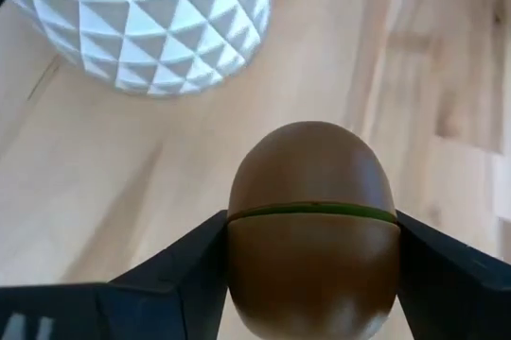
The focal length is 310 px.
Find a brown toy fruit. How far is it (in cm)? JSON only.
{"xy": [315, 231], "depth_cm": 7.6}
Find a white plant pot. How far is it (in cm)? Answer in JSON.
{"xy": [161, 47], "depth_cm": 13.3}
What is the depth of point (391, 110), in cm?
19.1
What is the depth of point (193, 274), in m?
0.07
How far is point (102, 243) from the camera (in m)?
0.15
